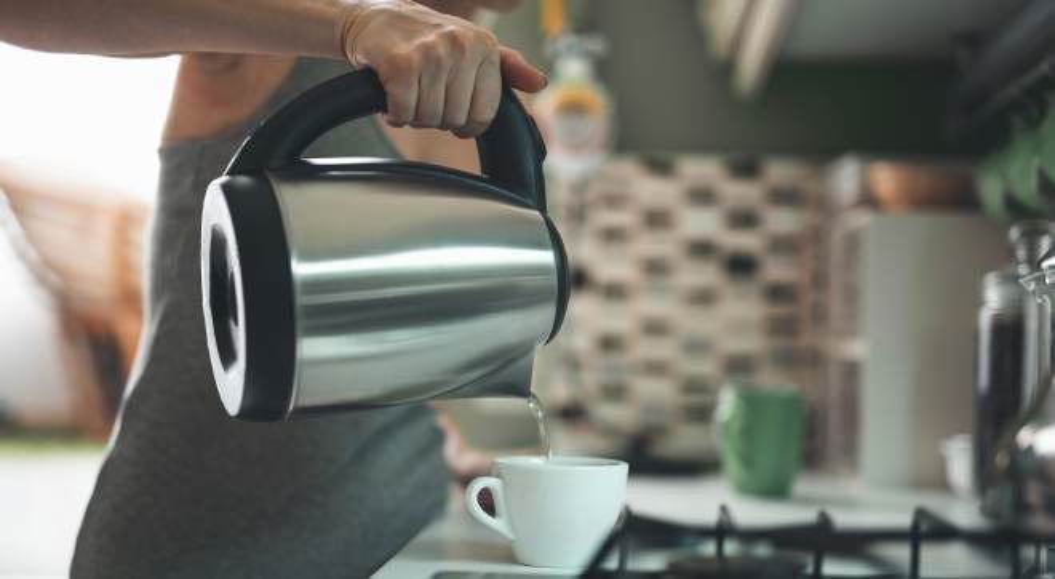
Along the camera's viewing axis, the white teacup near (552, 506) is 112 centimetres out.
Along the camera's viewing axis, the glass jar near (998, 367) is 158 centimetres out.
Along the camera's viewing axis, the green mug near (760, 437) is 170 centimetres out.
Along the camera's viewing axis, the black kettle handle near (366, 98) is 100 centimetres out.
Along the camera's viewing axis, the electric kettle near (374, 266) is 97 centimetres out.
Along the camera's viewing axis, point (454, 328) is 100 centimetres out.
